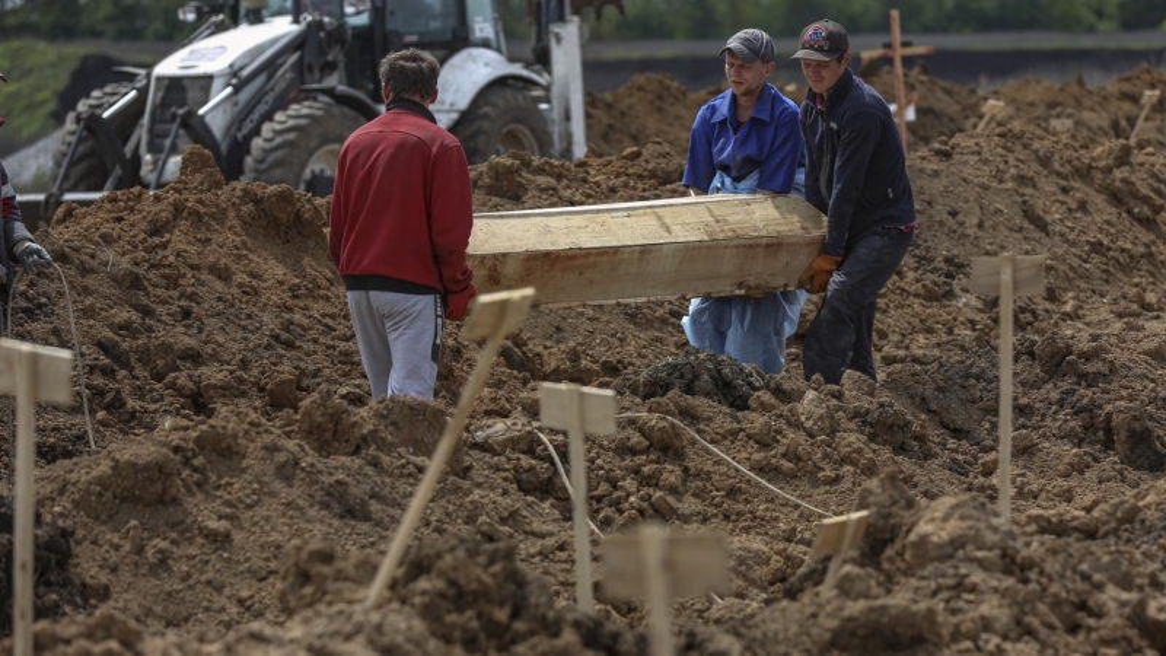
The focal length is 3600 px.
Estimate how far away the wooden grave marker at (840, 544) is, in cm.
995.3
